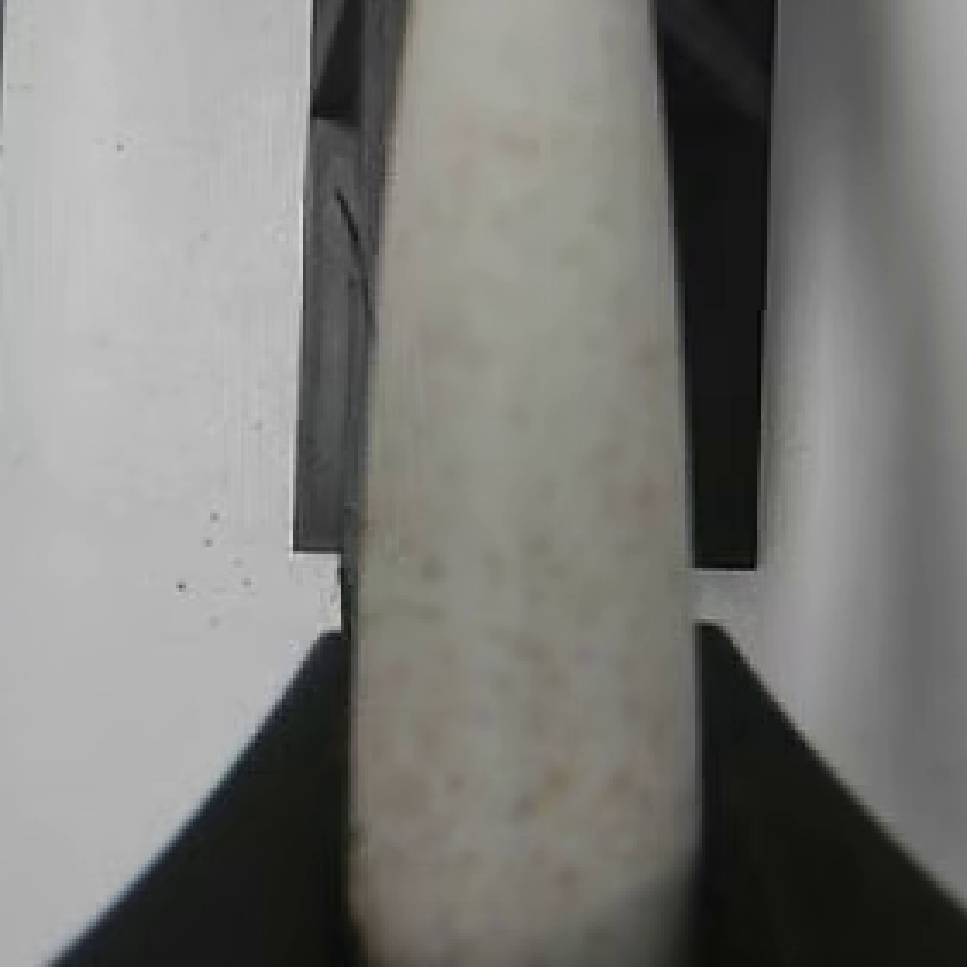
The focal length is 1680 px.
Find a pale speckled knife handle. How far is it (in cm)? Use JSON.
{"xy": [524, 662], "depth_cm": 8.7}
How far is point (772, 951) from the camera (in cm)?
7.9
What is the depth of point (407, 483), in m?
0.09
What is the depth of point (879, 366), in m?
0.29
